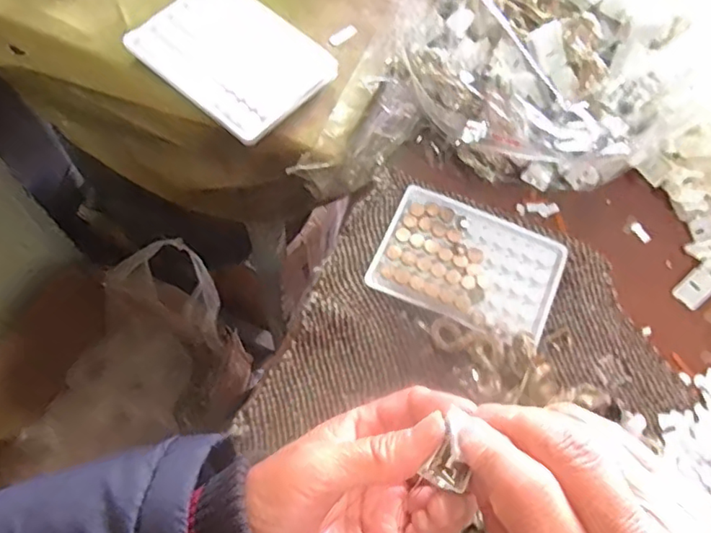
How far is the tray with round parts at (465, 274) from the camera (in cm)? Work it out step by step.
Edge pixels: (384, 233), (554, 300)
Physical size ~ 13.3 cm
Apparent size = sqrt((554 - 384)**2 + (300 - 233)**2) = 183 px
Focal length ~ 580 px
Depth = focal length * physical size / apparent size = 580 * 13.3 / 183 = 42.2 cm
